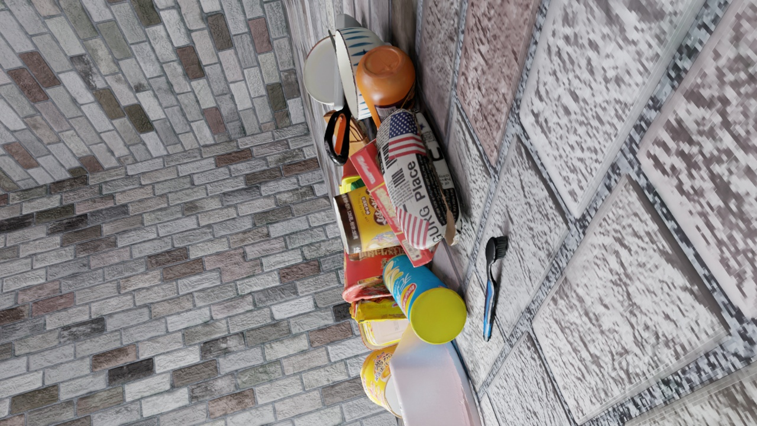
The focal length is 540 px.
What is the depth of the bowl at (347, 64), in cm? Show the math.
Endpoints: (358, 27), (367, 118)
Physical size ≈ 11.9 cm
Apparent size = √((367 − 358)² + (118 − 27)²) = 91 px
Depth = focal length × physical size ÷ apparent size = 540 × 11.9 ÷ 91 = 70.6 cm
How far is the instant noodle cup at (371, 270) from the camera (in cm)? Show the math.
Endpoints: (344, 253), (404, 253)
Physical size ≈ 10.5 cm
Apparent size = 404 − 344 = 60 px
Depth = focal length × physical size ÷ apparent size = 540 × 10.5 ÷ 60 = 94.5 cm
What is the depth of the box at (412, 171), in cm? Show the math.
Endpoints: (393, 112), (437, 244)
Physical size ≈ 15.0 cm
Apparent size = √((437 − 393)² + (244 − 112)²) = 139 px
Depth = focal length × physical size ÷ apparent size = 540 × 15.0 ÷ 139 = 58.3 cm
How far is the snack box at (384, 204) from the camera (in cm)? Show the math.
Endpoints: (361, 148), (425, 264)
Physical size ≈ 16.0 cm
Apparent size = √((425 − 361)² + (264 − 148)²) = 132 px
Depth = focal length × physical size ÷ apparent size = 540 × 16.0 ÷ 132 = 65.5 cm
